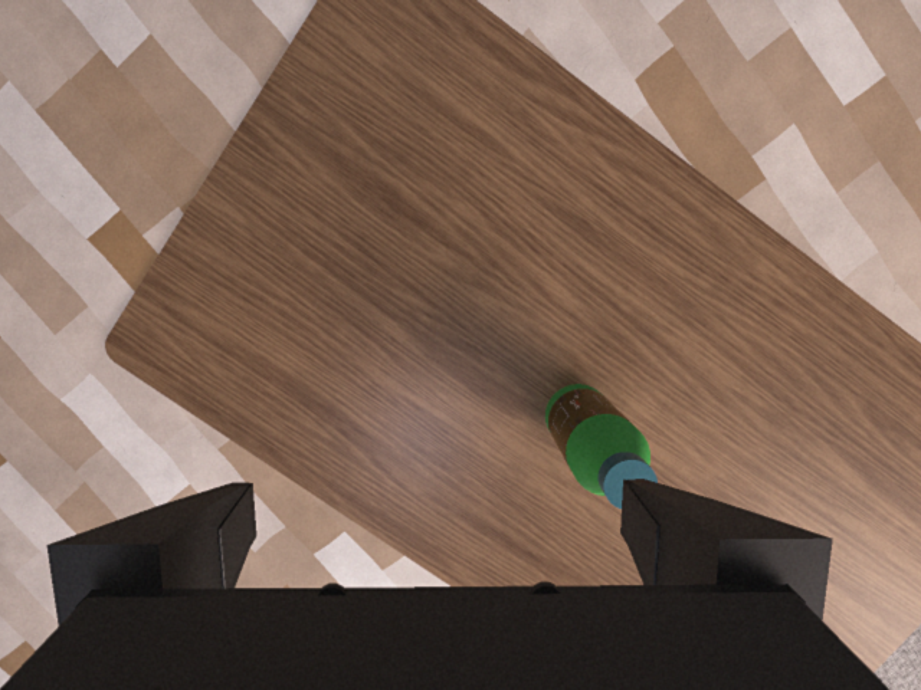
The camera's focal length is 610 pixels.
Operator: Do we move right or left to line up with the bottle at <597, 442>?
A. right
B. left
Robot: A.
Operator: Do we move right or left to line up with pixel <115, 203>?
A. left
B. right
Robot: A.
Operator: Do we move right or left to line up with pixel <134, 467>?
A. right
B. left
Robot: B.
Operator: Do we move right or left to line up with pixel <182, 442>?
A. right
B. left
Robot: B.
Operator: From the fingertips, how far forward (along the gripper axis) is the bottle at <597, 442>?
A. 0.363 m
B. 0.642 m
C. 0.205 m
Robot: C.
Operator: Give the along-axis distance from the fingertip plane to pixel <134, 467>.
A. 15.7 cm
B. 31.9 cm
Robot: B.
